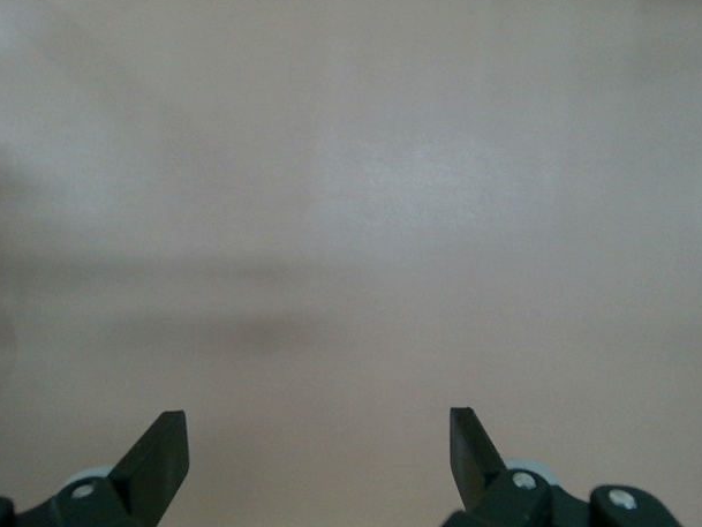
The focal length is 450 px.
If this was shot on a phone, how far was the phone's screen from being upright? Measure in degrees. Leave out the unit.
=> 84
